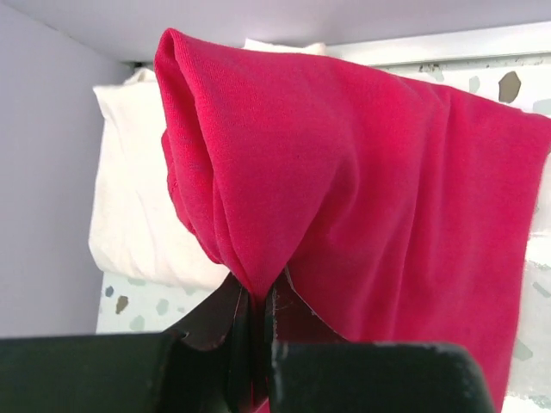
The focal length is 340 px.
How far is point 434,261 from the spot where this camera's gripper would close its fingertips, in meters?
0.107

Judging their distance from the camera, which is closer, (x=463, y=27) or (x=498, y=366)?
(x=498, y=366)

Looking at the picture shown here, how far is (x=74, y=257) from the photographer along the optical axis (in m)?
0.399

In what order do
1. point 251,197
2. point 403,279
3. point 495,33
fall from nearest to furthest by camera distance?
point 251,197
point 403,279
point 495,33

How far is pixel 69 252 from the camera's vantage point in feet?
1.291

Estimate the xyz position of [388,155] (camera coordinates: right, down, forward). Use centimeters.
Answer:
(5.1, -2.6, 15.8)

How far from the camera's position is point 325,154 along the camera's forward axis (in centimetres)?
11.6

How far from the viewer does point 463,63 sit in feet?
0.764

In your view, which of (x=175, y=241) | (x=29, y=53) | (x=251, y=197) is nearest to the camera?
(x=251, y=197)

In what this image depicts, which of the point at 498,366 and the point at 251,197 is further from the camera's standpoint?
the point at 498,366

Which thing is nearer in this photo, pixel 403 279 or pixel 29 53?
pixel 403 279

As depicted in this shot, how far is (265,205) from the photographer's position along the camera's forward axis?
100 mm

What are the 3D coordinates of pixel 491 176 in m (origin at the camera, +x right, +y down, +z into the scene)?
(0.127, -0.020, 0.201)

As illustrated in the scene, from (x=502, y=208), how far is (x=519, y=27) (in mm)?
124

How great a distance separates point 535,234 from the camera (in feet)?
0.671

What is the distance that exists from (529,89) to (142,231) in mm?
333

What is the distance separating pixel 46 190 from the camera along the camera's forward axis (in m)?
0.365

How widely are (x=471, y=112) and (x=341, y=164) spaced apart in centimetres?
13.0

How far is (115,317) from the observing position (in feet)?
1.260

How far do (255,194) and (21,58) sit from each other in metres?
0.372

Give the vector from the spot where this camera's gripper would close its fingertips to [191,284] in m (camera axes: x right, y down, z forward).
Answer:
(-0.069, 0.040, 0.141)

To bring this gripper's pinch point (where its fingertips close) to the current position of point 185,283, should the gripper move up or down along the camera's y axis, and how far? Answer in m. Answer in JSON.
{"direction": "down", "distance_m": 0.041}

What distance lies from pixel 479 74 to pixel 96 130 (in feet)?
1.311

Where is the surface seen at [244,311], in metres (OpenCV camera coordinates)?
(-0.010, 0.026, 0.087)

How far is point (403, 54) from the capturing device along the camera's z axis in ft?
0.831

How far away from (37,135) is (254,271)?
1.207ft

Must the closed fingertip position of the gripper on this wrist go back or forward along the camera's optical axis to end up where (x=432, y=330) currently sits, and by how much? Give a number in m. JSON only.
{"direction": "forward", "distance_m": 0.045}
